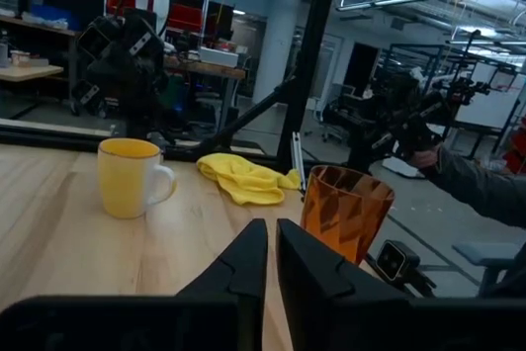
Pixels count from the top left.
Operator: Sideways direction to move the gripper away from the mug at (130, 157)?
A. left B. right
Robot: B. right
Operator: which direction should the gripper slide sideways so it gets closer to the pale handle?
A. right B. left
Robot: B. left
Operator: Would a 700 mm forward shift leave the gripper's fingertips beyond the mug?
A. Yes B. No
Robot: A. Yes
